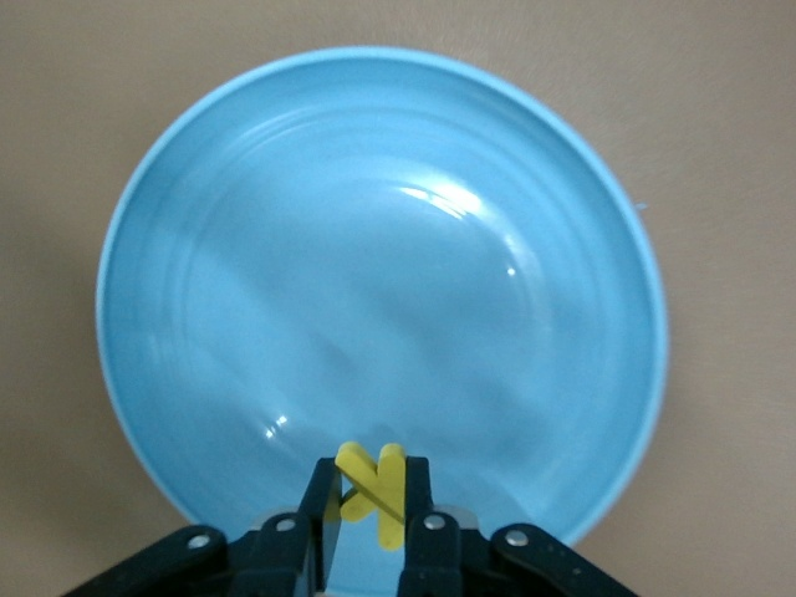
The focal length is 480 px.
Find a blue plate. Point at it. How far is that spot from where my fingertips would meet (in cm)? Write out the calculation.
Where the fingertips would meet: pixel (371, 486), depth ≈ 16.4 cm
Blue plate: pixel (372, 274), depth ≈ 17.7 cm
Forward = object depth - fingertip depth = 17.7 - 16.4 = 1.3 cm
Right of the fingertips ≈ 0.0 cm
Down from the fingertips ≈ -7.3 cm
Total distance = sqrt(forward^2 + right^2 + down^2) = sqrt(1.3^2 + 0.0^2 + (-7.3)^2) = 7.4 cm
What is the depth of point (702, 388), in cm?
18.1
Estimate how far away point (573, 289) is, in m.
0.16
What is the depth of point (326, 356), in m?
0.19
